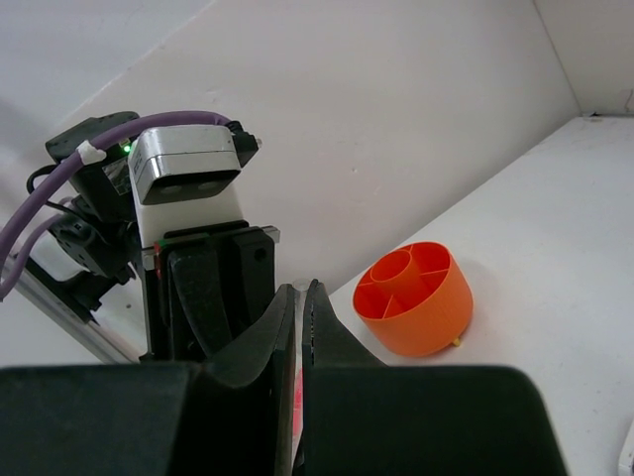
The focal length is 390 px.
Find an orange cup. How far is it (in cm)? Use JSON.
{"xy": [412, 297], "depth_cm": 49.9}
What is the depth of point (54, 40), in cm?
63.3
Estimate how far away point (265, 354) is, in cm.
8.0
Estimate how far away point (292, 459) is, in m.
0.076
